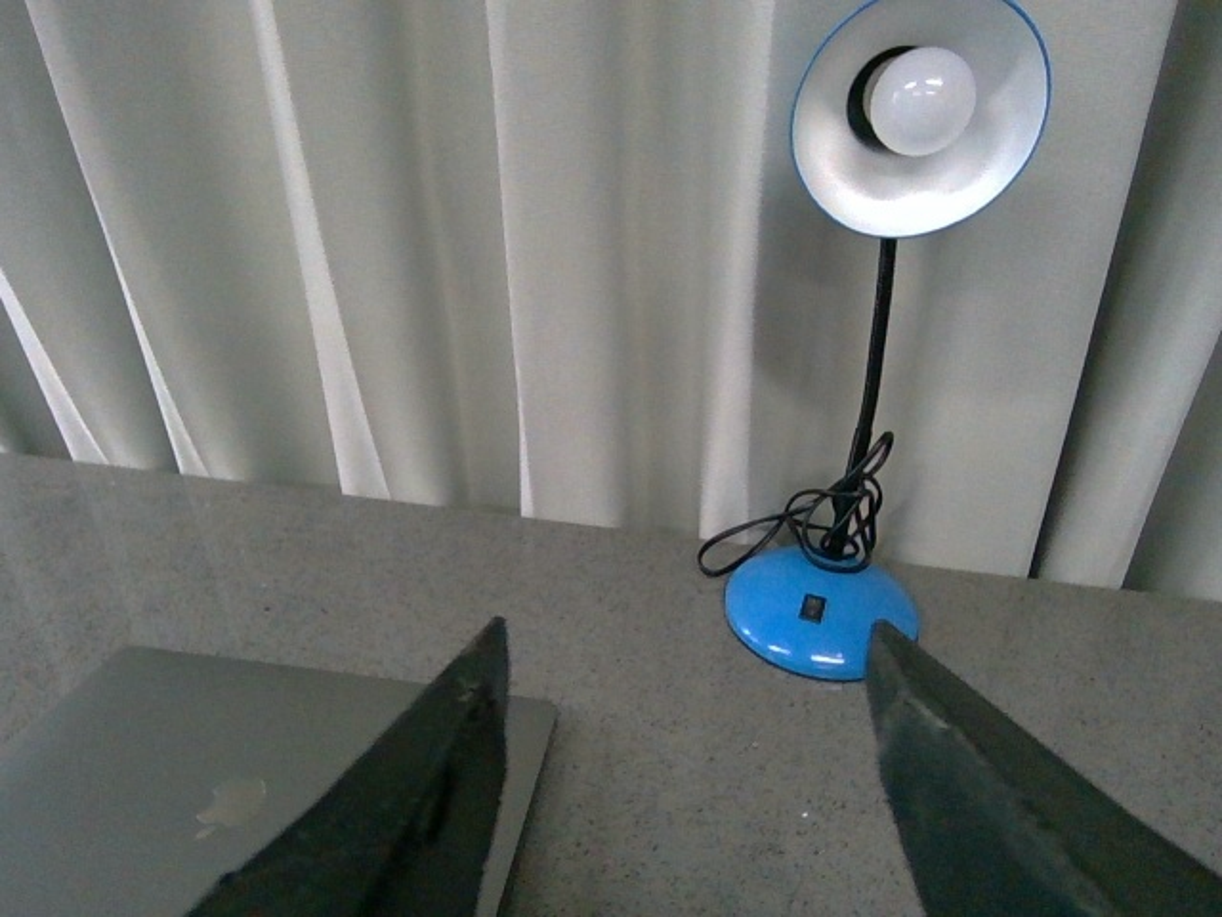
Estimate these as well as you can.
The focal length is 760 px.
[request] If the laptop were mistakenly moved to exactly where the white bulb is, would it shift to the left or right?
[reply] right
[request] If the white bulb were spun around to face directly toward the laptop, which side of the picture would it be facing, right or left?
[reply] left
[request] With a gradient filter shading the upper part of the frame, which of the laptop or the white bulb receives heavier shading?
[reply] the white bulb
